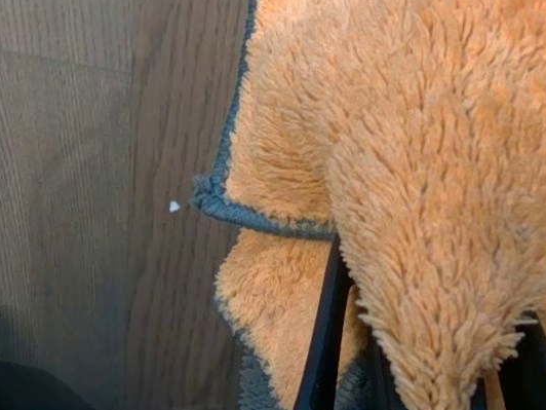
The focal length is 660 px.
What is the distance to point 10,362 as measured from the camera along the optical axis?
52.3 cm

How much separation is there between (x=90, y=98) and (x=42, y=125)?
4.0 centimetres

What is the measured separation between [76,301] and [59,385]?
80mm

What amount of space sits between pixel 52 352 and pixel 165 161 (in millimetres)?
186

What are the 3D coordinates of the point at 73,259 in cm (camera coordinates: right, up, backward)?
(-13.7, -3.9, -47.8)

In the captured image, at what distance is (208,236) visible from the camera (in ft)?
1.462

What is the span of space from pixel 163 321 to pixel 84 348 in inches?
2.79

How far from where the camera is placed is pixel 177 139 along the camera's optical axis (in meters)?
0.426

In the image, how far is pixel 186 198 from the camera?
44.1 centimetres

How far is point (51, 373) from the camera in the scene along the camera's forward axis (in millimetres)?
519

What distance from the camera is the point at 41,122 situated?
0.445 m

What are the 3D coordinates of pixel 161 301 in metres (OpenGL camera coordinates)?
(-0.077, -0.068, -0.474)

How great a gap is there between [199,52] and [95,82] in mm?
70

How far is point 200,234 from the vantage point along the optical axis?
0.447 m

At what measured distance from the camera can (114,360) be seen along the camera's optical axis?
1.645 feet

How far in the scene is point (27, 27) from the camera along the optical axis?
0.423 m

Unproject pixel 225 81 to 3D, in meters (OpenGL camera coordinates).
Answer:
(-0.027, 0.073, -0.406)
